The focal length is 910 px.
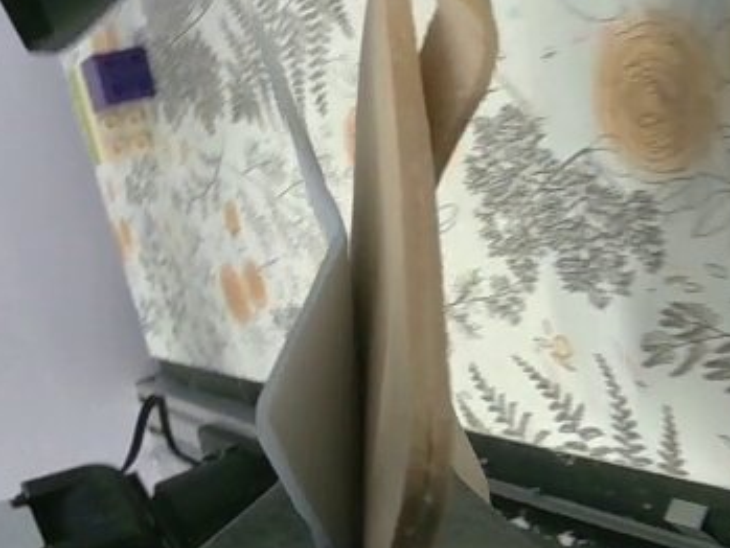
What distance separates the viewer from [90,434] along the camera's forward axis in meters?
0.859

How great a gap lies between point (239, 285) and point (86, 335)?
1.233ft

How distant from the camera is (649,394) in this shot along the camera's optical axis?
0.856 ft

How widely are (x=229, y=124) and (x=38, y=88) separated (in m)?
0.434

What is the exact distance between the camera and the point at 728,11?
0.671ft

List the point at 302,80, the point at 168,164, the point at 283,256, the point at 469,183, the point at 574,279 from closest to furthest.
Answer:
1. the point at 574,279
2. the point at 469,183
3. the point at 302,80
4. the point at 283,256
5. the point at 168,164

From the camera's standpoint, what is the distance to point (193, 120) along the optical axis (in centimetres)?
52.7

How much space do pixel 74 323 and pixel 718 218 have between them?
0.727 m

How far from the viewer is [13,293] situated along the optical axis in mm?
827

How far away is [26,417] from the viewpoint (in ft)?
2.726

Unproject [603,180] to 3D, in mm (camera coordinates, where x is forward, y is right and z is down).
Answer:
(254, 67, -26)

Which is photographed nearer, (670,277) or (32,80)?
(670,277)

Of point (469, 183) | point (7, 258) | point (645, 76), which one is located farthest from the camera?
point (7, 258)

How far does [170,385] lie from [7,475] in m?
0.192

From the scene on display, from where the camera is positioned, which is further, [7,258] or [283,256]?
[7,258]

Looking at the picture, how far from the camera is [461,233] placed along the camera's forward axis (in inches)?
12.70

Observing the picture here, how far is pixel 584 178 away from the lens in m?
0.260

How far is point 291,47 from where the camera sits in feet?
1.290

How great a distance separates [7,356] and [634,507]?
2.224 feet

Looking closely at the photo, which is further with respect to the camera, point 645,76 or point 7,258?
point 7,258

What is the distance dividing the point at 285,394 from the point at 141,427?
0.749 meters

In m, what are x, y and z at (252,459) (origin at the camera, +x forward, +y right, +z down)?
(0.589, -0.074, 0.121)

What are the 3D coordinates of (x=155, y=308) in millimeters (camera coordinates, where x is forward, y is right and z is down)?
(722, -166, 28)
